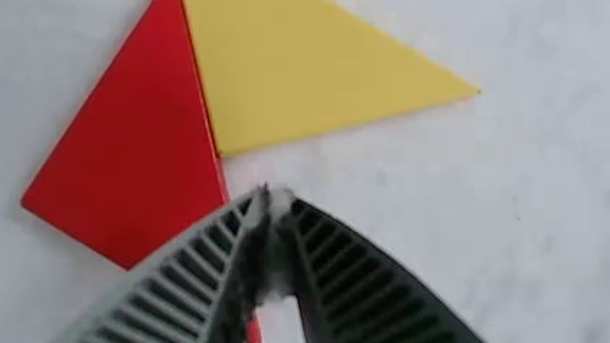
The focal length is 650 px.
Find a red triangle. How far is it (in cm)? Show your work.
Position in the image: (133, 139)
Opposite edges: (94, 89), (221, 174)
Size in pixels = sqrt((221 - 94)^2 + (174 - 89)^2) = 153 px
Actual size: about 3.7 cm
Depth = focal length * actual size / size in pixels = 650 * 3.7 / 153 = 15.7 cm
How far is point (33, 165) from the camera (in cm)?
16.0
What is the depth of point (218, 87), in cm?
15.7
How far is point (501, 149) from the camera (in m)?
0.159
